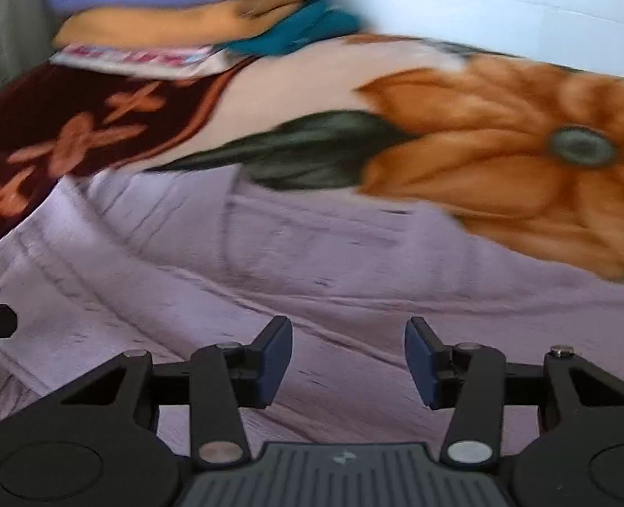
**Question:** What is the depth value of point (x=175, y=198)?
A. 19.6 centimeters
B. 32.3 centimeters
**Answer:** B

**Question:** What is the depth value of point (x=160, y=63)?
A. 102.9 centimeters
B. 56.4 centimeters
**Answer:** B

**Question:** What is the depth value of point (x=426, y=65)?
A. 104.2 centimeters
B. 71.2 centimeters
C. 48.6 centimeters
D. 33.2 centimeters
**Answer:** C

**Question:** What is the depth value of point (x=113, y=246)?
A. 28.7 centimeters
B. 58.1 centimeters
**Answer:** A

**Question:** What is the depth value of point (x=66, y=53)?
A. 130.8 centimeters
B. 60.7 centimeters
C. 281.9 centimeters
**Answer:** B

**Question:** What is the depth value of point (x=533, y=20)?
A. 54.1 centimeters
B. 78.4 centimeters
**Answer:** A

